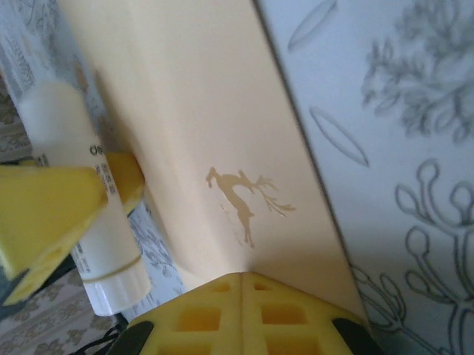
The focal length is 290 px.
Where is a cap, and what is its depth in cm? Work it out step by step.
Pixel: (114, 293)
Edges: (113, 274), (126, 308)
Size in the image = √((126 − 113)² + (308 − 274)²) = 36 px
Physical size ≈ 1.5 cm
Depth = focal length × physical size / size in the image = 290 × 1.5 / 36 = 12.1 cm
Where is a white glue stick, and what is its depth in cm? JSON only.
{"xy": [52, 109], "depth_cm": 10.8}
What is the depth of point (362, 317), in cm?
6.3
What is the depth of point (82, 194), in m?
0.10
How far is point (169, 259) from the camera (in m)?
0.16
